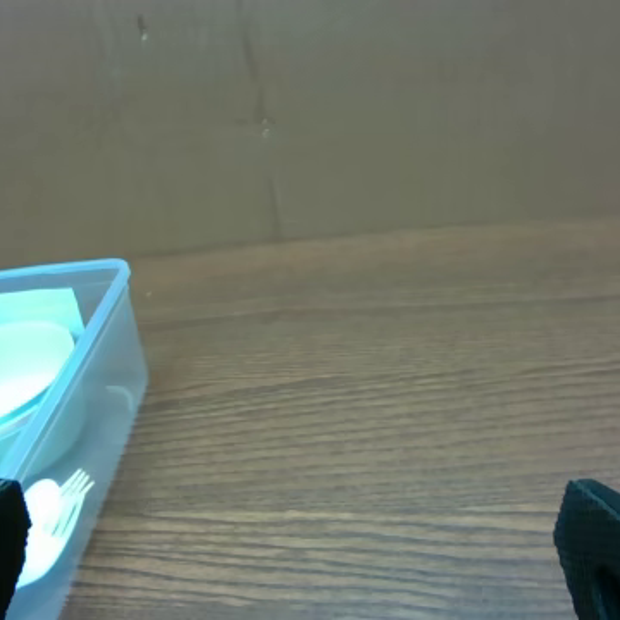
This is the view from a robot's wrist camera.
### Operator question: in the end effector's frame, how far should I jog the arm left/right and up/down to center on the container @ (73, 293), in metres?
left: 0.157 m; down: 0.090 m

